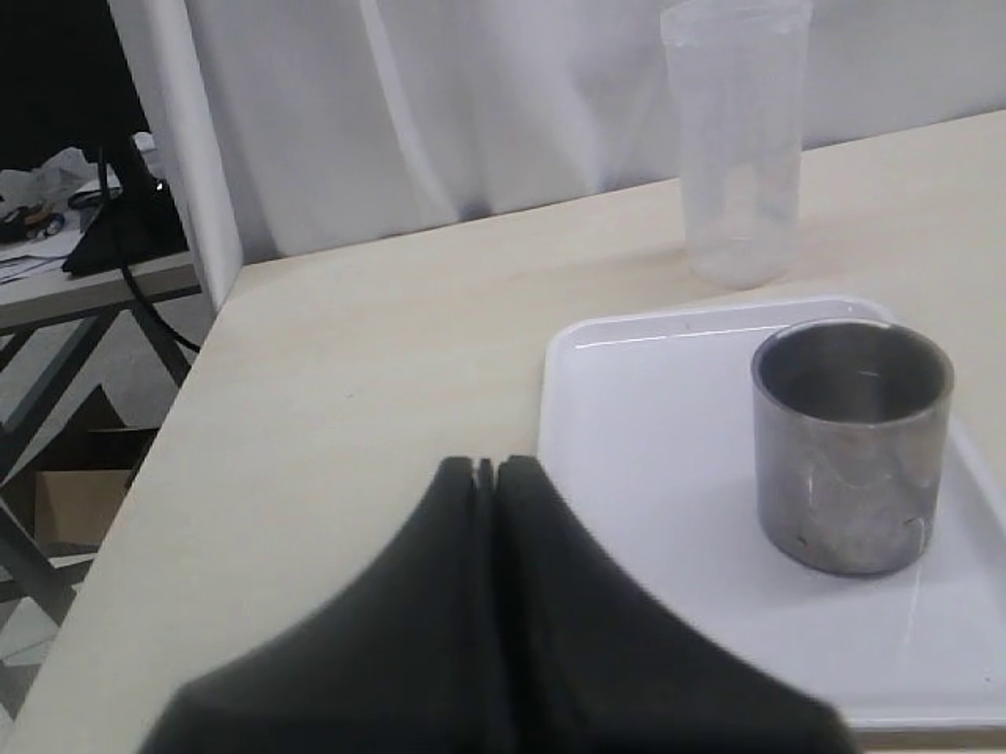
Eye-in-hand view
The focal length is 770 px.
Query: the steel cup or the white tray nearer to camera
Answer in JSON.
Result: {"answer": "steel cup"}
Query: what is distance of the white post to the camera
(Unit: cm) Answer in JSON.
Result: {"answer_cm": 59.6}
